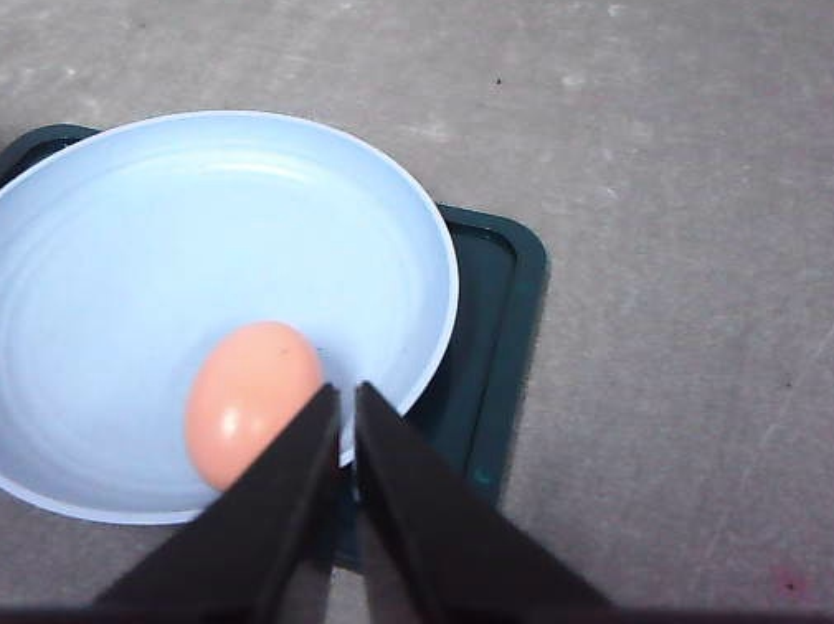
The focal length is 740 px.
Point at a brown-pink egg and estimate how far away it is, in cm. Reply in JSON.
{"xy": [261, 372], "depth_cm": 23.8}
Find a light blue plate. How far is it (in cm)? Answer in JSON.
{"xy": [78, 302], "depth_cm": 30.8}
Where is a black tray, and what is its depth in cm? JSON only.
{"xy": [464, 413], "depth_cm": 27.2}
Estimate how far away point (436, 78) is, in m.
0.427
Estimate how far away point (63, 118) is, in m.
0.412
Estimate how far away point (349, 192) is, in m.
0.338
